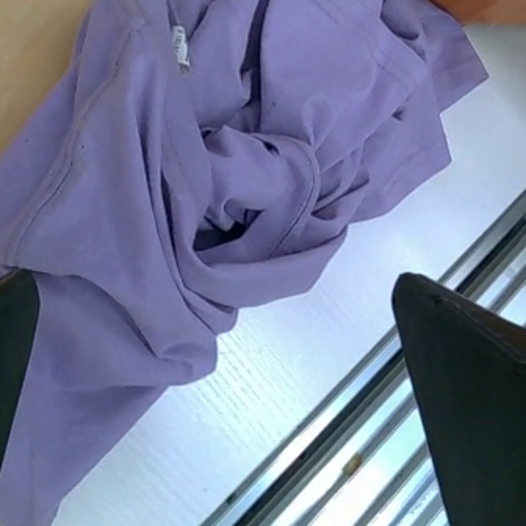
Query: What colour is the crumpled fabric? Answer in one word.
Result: Purple
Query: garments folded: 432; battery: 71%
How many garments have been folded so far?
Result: So far, 432 garments have been folded.
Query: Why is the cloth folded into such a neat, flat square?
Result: It isn't; it's crumpled.
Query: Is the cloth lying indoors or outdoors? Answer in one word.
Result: Indoors
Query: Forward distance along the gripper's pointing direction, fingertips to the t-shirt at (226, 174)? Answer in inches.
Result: Around 4.7 inches.
